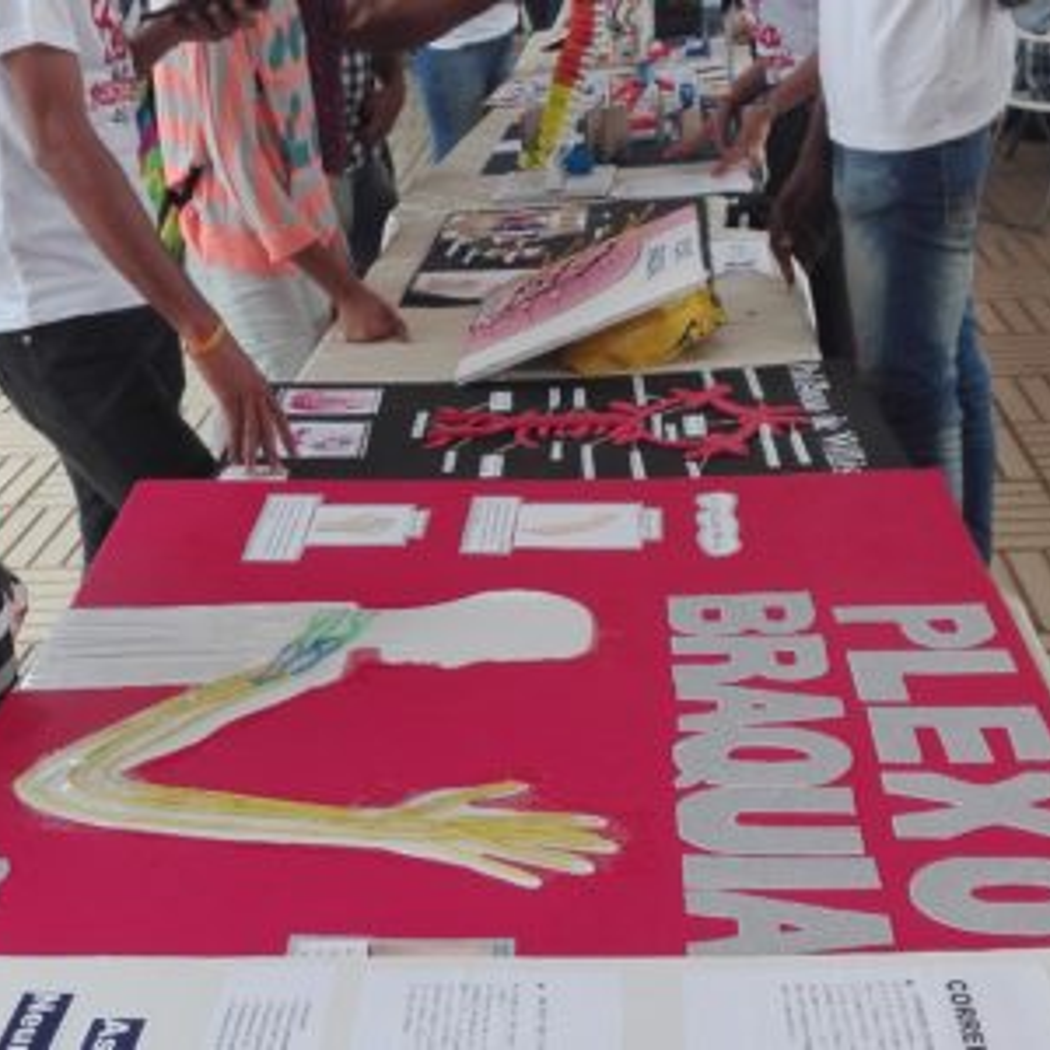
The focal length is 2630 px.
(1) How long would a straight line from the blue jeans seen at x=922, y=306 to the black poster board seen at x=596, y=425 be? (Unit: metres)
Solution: Just about 0.91 m.
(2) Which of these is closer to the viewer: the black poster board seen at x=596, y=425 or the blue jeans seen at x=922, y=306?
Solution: The black poster board is closer.
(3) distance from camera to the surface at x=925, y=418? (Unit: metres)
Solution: 3.95 m from the camera.
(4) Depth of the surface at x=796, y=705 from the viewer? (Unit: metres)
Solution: It's roughly 2.47 m from the lens.
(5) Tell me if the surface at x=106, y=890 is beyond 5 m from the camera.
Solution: nope
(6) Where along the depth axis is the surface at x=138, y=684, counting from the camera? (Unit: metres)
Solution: The camera is 2.59 m from the surface at x=138, y=684.
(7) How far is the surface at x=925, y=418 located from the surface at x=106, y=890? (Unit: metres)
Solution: They're about 2.04 m apart.
